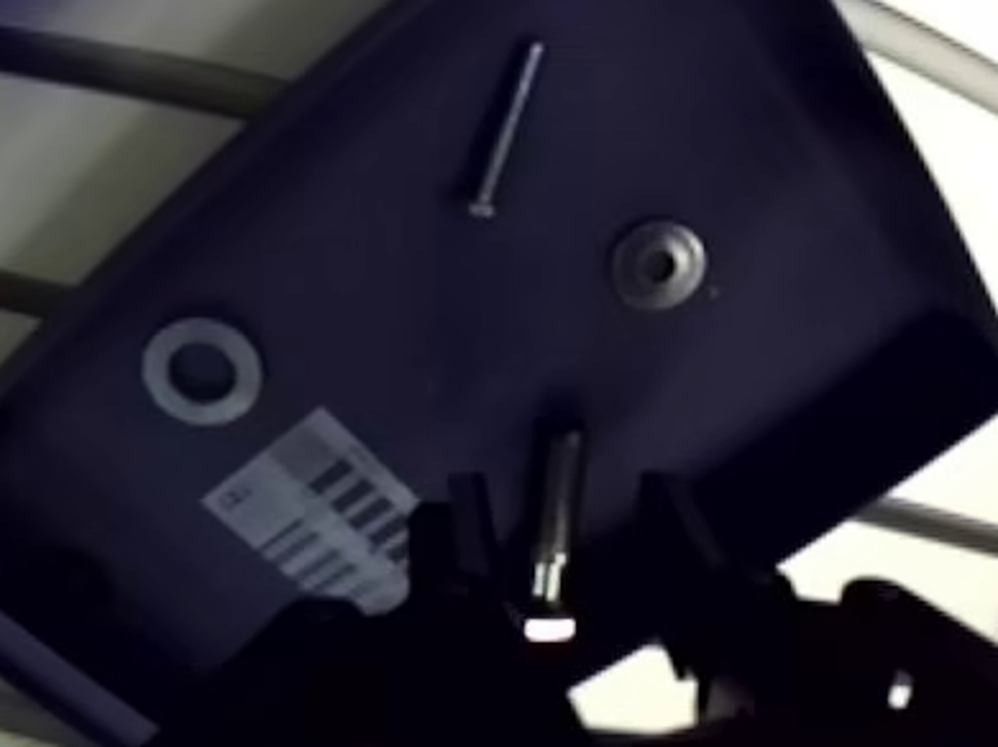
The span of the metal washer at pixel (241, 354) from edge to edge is 2cm.
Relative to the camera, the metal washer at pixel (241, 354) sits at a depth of 18cm.
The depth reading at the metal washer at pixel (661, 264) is 18cm.
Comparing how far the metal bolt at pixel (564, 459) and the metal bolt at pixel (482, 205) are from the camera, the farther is the metal bolt at pixel (564, 459).
